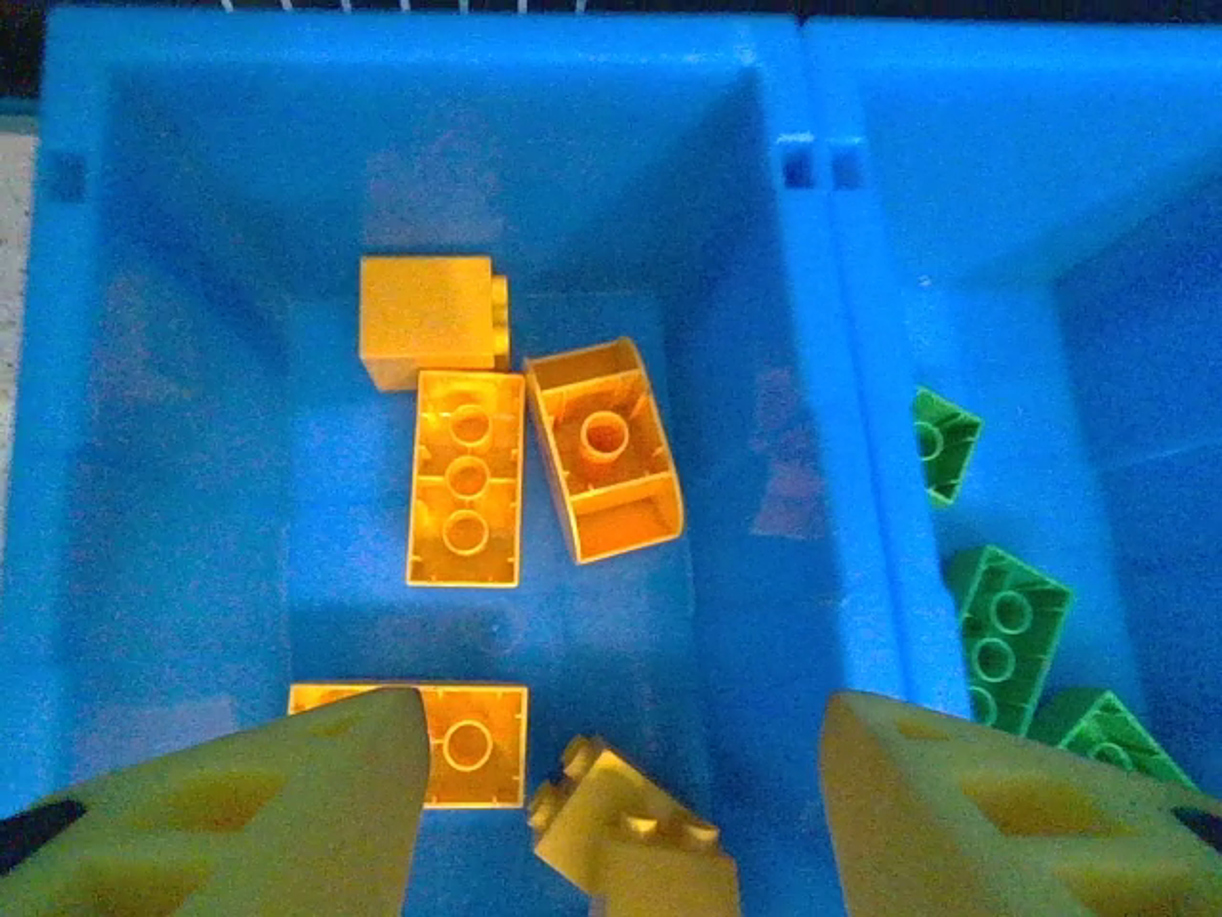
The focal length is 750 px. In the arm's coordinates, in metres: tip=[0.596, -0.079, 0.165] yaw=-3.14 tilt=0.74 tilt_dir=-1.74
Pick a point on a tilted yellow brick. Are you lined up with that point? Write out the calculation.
Tilted yellow brick: pixel (629, 841)
Going straight down, the gripper lands at: (554, 685)
Error right in the picture ≈ 0.016 m
Error up in the picture ≈ -0.035 m
Picture right, in the arm's axes = (cos(yaw), sin(yaw)) = (cos(-3.14), sin(-3.14)) = (-1.000, -0.002)
Picture up, in the arm's axes = (-sin(yaw), cos(yaw)) = (0.002, -1.000)
Move = error right × picture right + error up × picture up = 0.016 × (-1.000, -0.002) + (-0.035) × (0.002, -1.000) = (-0.016, 0.035) m
New position = tip + move = (0.596, -0.079) + (-0.016, 0.035) = (0.580, -0.044) m
Length of the move = √((-0.016)² + 0.035²) = 0.038 m
Lined up (within 0.02 m)? 0.038 ≥ 0.02, so no
